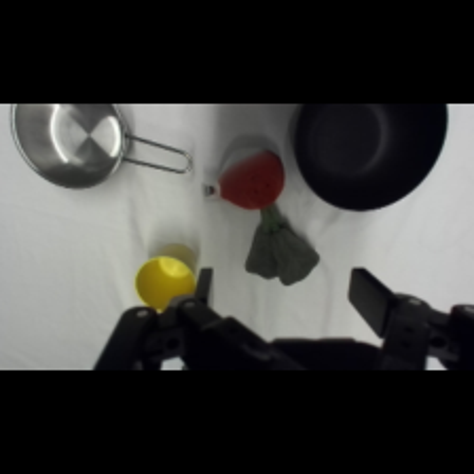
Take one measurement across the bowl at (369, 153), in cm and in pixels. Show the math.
True size ~ 16.4 cm
Opposite edges: (297, 157), (436, 157)
Size in pixels = 436 - 297 = 139 px
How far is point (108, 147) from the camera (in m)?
0.347
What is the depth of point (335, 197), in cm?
33.1
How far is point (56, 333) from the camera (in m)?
0.437
